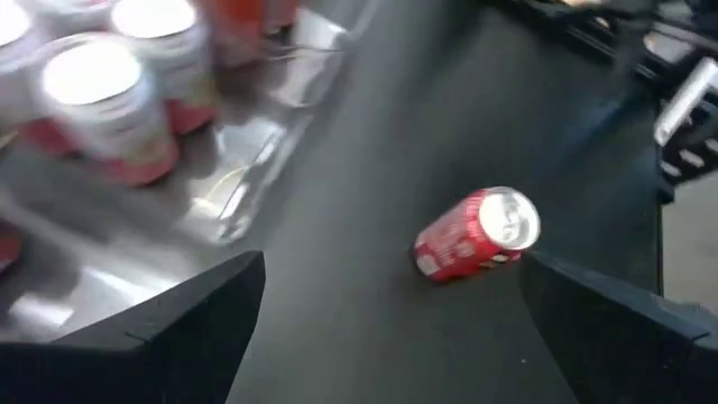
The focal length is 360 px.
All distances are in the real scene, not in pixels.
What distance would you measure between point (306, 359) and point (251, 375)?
48mm

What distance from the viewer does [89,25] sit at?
0.27m

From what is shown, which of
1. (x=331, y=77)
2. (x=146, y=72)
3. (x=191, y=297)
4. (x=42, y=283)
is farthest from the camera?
(x=331, y=77)

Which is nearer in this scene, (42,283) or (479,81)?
(42,283)

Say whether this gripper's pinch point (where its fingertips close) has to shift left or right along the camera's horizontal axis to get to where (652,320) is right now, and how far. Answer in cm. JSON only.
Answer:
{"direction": "right", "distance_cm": 4.1}

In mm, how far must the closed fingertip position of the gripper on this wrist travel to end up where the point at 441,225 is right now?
238

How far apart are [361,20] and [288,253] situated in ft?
1.10

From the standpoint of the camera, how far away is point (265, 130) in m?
0.39

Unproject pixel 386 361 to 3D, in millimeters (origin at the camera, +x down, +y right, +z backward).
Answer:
(147, 23, -343)

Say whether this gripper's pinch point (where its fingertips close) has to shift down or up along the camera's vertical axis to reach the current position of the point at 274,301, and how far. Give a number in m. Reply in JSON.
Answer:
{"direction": "down", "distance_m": 0.068}

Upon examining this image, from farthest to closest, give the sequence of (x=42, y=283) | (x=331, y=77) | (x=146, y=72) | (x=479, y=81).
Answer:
(x=479, y=81), (x=331, y=77), (x=42, y=283), (x=146, y=72)

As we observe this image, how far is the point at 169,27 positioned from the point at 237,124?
12.7 centimetres

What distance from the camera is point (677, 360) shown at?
59mm

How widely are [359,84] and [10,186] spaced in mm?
356

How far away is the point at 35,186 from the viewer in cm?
31.1

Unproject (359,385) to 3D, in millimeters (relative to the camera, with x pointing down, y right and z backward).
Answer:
(163, -2, -329)

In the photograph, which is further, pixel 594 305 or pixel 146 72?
pixel 146 72

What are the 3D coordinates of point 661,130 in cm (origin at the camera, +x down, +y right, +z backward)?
(-12.3, 48.9, -58.7)

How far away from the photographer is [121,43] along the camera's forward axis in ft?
0.82

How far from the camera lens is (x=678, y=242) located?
51.4 centimetres

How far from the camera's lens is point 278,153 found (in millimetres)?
387

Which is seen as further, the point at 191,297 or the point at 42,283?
the point at 42,283

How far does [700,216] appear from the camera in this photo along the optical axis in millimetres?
551

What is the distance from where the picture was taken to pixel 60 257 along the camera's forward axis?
29.9 cm

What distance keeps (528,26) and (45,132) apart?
656 mm

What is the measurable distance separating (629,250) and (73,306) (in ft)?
2.04

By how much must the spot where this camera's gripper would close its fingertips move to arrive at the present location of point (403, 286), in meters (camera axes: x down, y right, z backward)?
(0.064, 0.032, -0.265)
